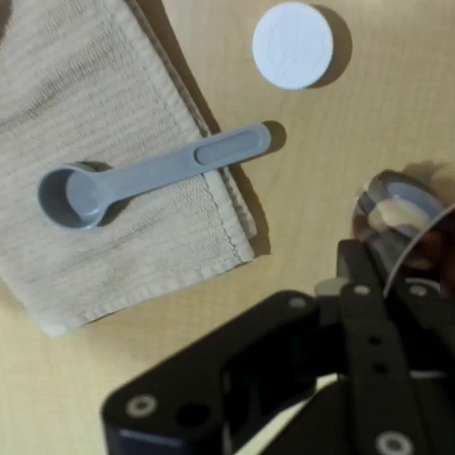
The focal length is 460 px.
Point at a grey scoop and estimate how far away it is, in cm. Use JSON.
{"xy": [153, 174], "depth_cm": 28.0}
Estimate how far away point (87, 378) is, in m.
0.38
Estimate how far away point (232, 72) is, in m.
0.28
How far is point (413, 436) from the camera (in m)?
0.07
